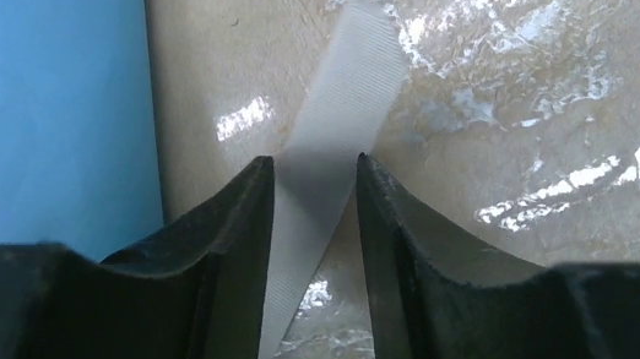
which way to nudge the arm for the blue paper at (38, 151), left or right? left
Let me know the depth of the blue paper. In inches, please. 5
